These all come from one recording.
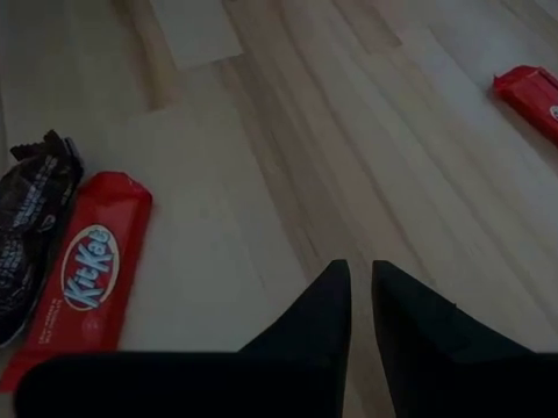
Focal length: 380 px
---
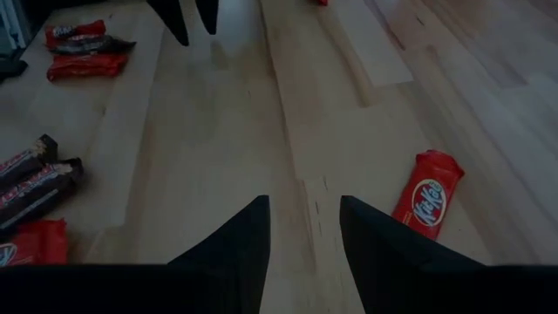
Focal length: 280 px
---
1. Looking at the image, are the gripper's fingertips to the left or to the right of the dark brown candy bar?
right
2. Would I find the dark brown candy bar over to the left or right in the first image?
left
